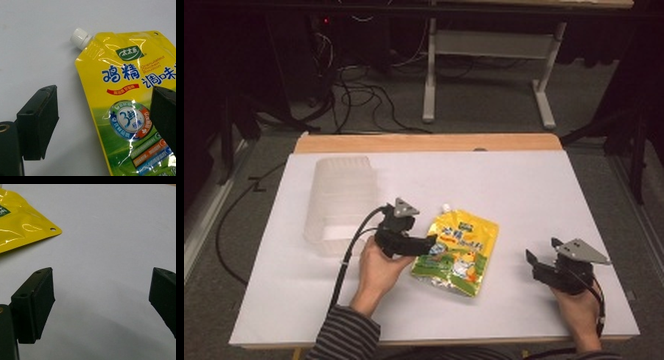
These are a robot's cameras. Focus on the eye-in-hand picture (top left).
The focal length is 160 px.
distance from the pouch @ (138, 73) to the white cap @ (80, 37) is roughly 3.2 in
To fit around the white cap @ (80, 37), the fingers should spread 0.9 in.
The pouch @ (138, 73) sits 7.4 in from the camera.
